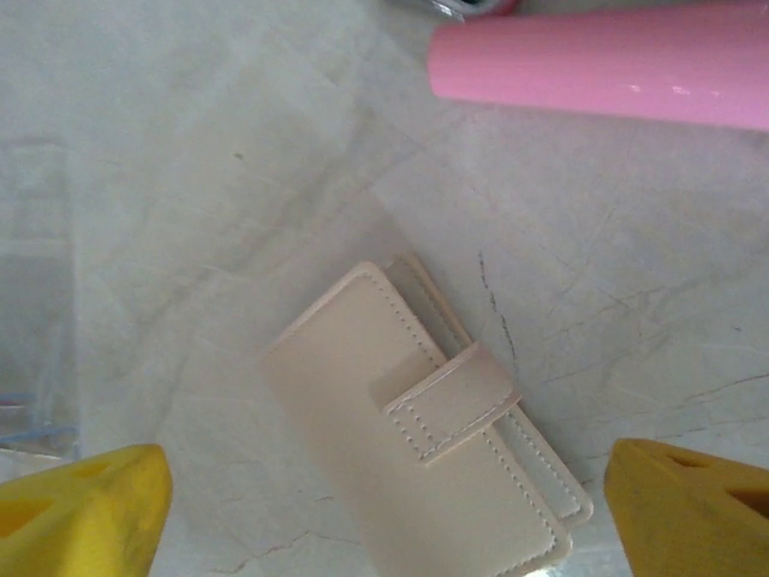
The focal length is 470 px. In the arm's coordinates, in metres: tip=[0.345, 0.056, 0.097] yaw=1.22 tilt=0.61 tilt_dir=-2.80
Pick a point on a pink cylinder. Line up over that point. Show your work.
Pink cylinder: pixel (602, 66)
Going straight down, the gripper lands at: (462, 401)
Offset right in the picture ≈ 0.040 m
Offset up in the picture ≈ 0.091 m
Picture right, in the arm's axes = (cos(yaw), sin(yaw)) = (cos(1.22), sin(1.22)) = (0.344, 0.939)
Picture up, in the arm's axes = (-sin(yaw), cos(yaw)) = (-0.939, 0.344)
Move = offset right * picture right + offset up * picture up = 0.040 * (0.344, 0.939) + 0.091 * (-0.939, 0.344) = (-0.072, 0.069) m
Target = tip + move = (0.345, 0.056) + (-0.072, 0.069) = (0.273, 0.125) m
Distance to move = sqrt((-0.072)^2 + 0.069^2) = 0.100 m
Lined up before the move (within 0.02 m)? 0.100 >= 0.02, so no
